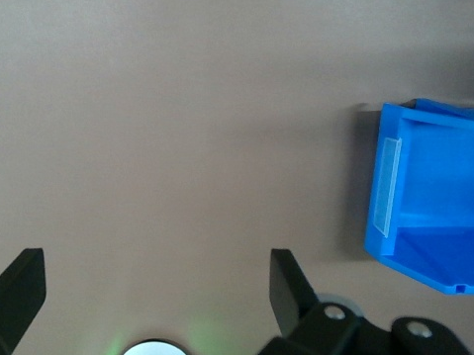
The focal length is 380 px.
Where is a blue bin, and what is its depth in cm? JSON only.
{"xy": [430, 229], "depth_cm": 64.2}
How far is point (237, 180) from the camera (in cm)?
62.4
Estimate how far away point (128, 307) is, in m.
0.69
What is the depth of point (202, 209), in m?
0.64
